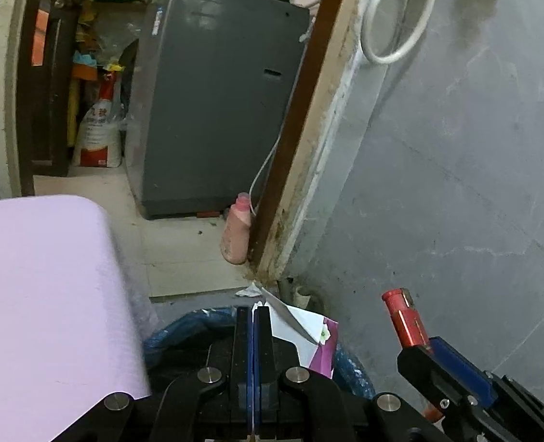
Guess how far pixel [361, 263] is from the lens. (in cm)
The distance between the lens and pixel [361, 263] is 74.6 centimetres.
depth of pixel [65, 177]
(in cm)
By my estimate, pixel [65, 177] is 110.9 centimetres from the camera.
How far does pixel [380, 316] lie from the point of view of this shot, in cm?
Looking through the camera, pixel [380, 316] is about 68.0 centimetres away.
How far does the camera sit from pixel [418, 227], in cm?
In this image, the depth of pixel [418, 227] is roughly 59.4 centimetres.
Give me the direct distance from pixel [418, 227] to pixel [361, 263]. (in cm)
The Euclidean distance from pixel [418, 227] to pixel [361, 263] measures 20.0 centimetres.
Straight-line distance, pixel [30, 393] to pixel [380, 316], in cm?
Measured in 3D, the distance from pixel [30, 393] to pixel [380, 316] is 72.4 centimetres.
